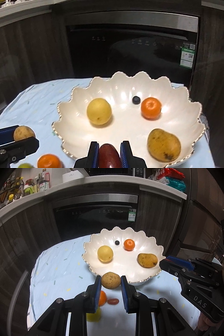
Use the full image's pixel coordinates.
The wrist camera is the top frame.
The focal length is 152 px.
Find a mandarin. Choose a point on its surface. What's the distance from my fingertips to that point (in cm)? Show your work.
Where the fingertips would meet: pixel (110, 147), depth ≈ 12.9 cm
Mandarin: pixel (150, 108), depth ≈ 31.6 cm
Forward = object depth - fingertip depth = 31.6 - 12.9 = 18.7 cm
Right of the fingertips ≈ 8.8 cm
Down from the fingertips ≈ -3.2 cm
Distance = √(forward² + right² + down²) = √(18.7² + 8.8² + (-3.2)²) = 20.9 cm
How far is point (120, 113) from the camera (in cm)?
36.2
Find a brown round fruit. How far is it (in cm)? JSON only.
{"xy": [24, 133], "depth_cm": 14.5}
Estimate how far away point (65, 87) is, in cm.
49.3
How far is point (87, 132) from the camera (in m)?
0.316
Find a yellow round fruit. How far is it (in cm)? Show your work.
Pixel: (99, 111)
Edge pixels: (94, 98), (103, 125)
Apparent size = √((103 - 94)² + (125 - 98)²) = 28 px
True size ≈ 5.8 cm
Distance = focal length × true size / apparent size = 152 × 5.8 / 28 = 31.5 cm
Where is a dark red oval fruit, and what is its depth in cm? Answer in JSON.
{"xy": [110, 163], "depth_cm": 10.2}
